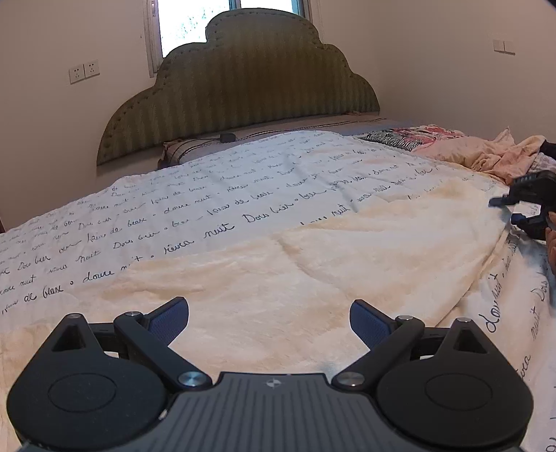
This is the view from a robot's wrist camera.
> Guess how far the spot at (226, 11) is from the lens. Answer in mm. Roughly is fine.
1221 mm
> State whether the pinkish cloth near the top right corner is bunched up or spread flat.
bunched up
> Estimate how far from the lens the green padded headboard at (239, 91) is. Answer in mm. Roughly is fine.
1470 mm
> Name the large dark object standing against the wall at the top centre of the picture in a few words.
a padded headboard
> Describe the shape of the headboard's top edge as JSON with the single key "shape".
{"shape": "stepped and curved, highest in the middle"}
